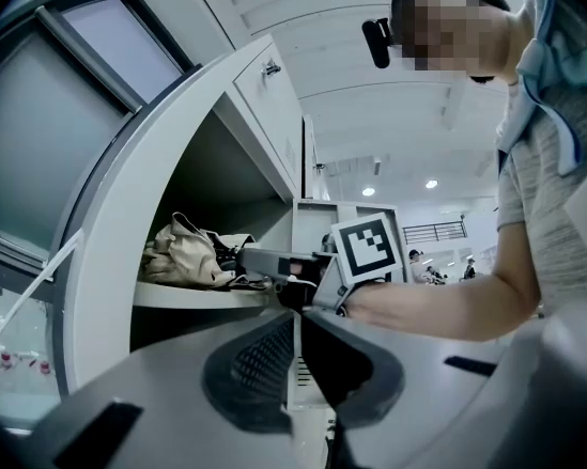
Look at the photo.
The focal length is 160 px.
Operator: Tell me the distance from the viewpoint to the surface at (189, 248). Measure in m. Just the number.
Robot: 0.176
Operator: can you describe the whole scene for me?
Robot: it's a wide-angle view inside a bright room with a white ceiling and lights, with a white open cabinet holding a crumpled beige cloth item. a person in a grey short-sleeved top stands on the right, reaching toward the shelf with a device that has a black and white marker on it. dark gripper fingers show at the bottom, and a couple of other people are visible in the background.
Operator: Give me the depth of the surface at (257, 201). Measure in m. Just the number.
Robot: 0.414
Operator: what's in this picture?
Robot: a person wearing a gripper device with a black and white square marker is reaching toward a beige cloth item on a shelf in a white cabinet.
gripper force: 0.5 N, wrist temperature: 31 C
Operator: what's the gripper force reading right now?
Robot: 0.5 N
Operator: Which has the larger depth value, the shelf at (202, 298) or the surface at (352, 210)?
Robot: surface at (352, 210)
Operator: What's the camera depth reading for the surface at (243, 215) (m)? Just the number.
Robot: 0.419
